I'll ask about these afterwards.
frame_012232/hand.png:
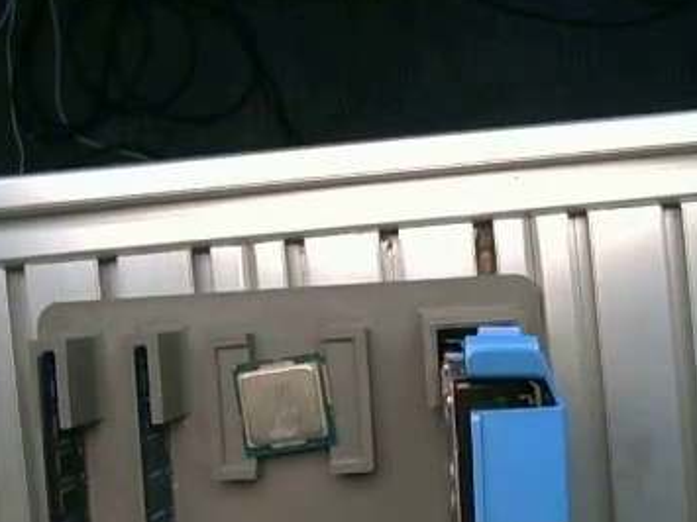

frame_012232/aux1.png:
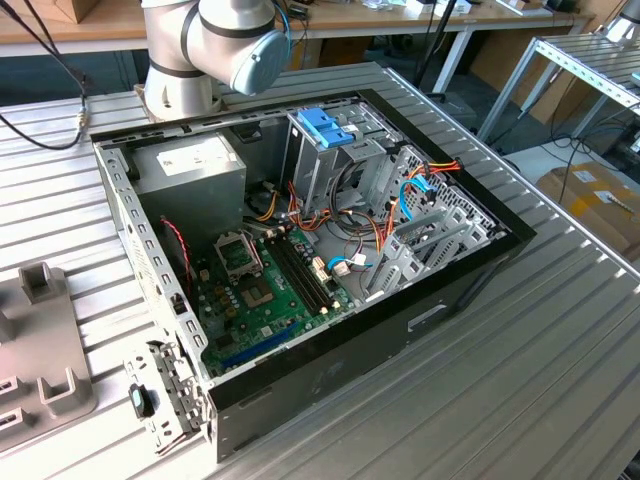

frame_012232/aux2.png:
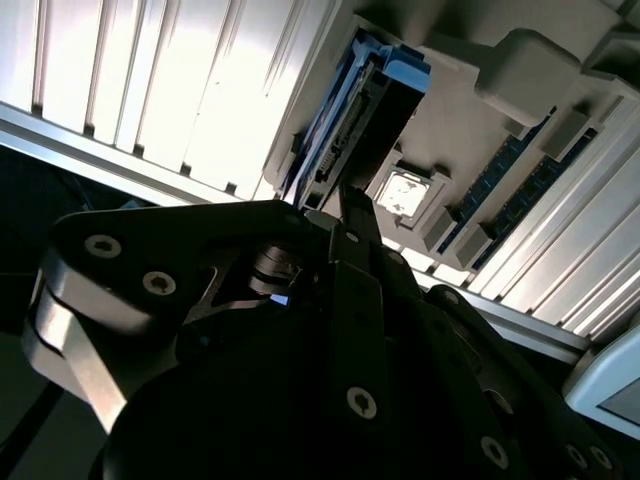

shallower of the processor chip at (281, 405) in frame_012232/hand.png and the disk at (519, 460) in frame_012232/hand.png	disk
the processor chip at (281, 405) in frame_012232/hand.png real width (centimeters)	3.6
